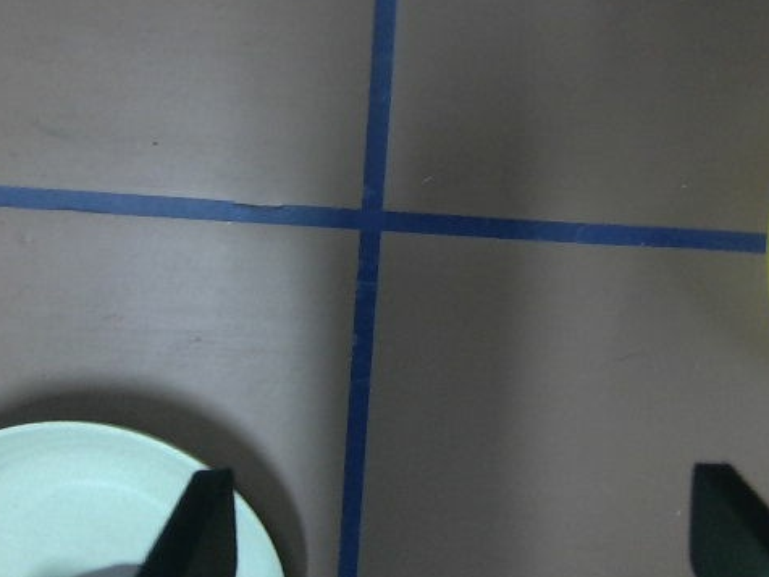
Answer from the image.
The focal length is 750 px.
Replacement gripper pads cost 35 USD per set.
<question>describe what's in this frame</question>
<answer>A wrist camera view of a grey-brown surface marked with a cross of blue tape, with part of a pale mint plate at the lower left and dark gripper fingertips at the bottom.</answer>
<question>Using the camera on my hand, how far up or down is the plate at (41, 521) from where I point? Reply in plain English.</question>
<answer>About 11.6 centimeters down.</answer>
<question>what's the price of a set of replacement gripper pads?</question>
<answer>35 USD</answer>
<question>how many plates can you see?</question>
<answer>one</answer>
